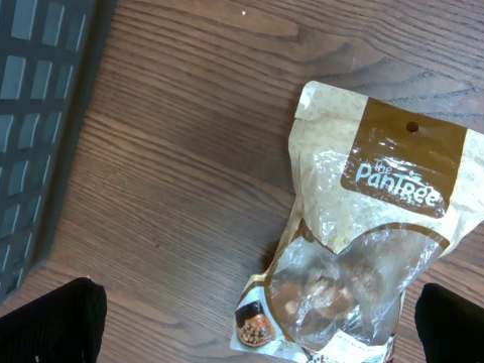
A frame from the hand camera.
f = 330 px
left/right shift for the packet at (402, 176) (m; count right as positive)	0.095
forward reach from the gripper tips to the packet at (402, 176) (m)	0.121
